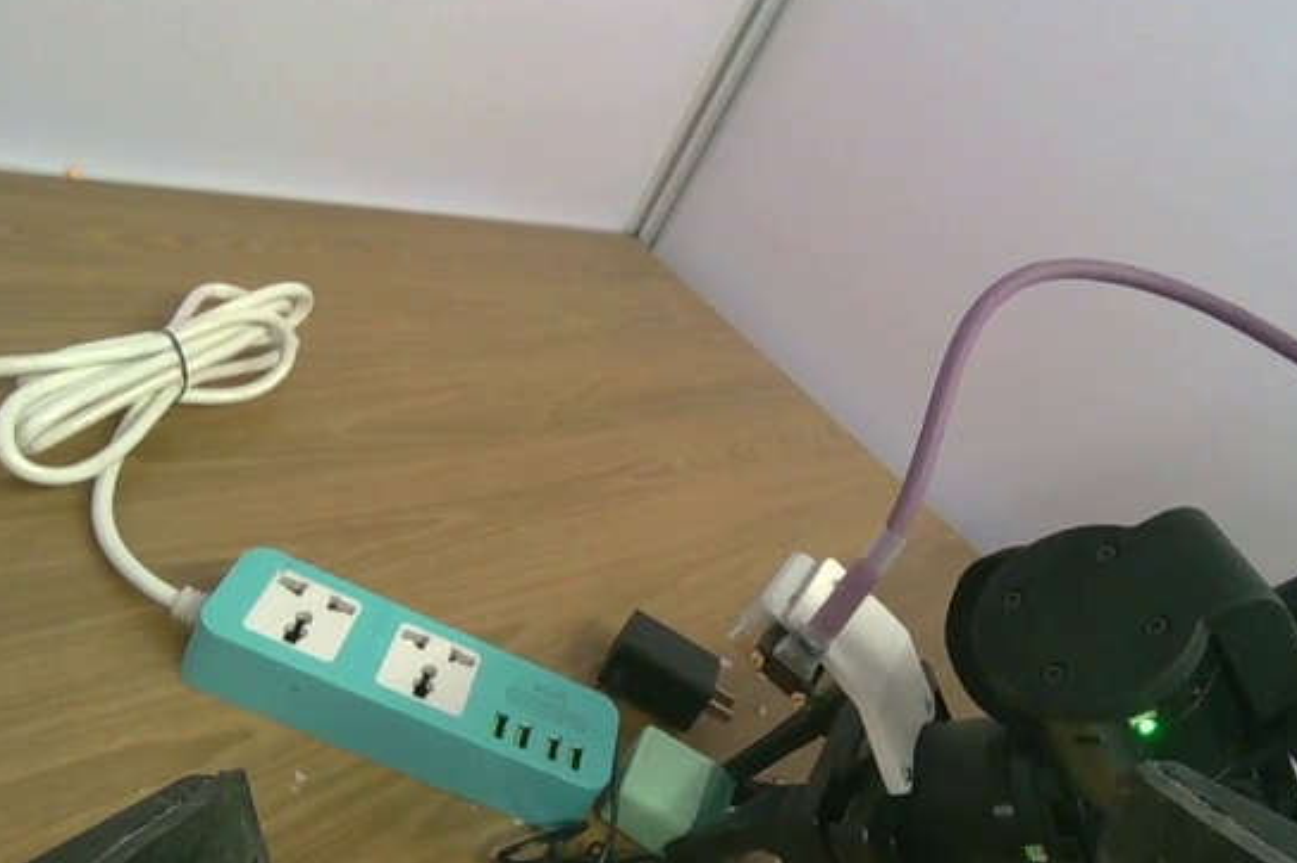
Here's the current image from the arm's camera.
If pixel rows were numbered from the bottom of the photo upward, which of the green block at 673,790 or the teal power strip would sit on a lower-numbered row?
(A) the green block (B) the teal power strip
A
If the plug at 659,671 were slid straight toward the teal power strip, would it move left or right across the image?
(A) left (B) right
A
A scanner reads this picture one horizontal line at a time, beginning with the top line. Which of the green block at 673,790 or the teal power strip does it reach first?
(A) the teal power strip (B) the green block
A
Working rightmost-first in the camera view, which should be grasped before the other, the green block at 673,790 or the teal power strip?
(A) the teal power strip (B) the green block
B
